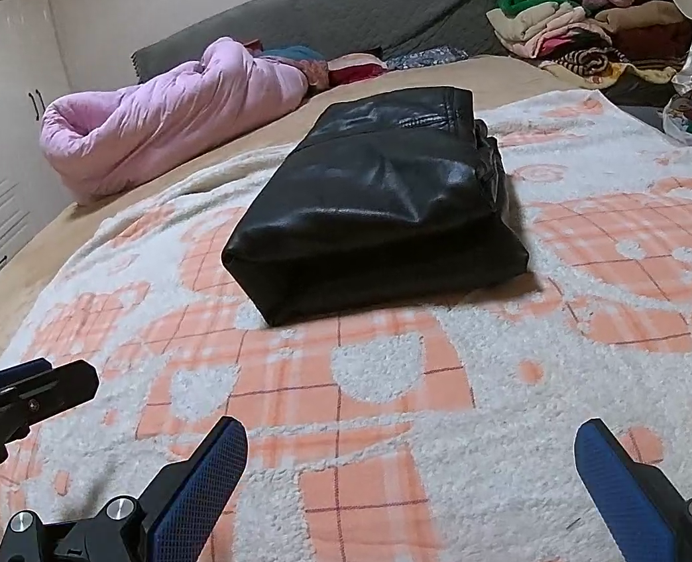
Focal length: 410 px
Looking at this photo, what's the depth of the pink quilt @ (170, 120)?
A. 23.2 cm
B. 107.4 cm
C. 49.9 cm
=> B
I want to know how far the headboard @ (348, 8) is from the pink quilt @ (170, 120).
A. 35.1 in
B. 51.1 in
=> B
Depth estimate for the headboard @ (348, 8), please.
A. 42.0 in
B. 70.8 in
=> B
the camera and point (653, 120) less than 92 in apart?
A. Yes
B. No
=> A
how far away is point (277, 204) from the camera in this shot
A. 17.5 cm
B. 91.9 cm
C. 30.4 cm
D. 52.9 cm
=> C
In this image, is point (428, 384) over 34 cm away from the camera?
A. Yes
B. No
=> B
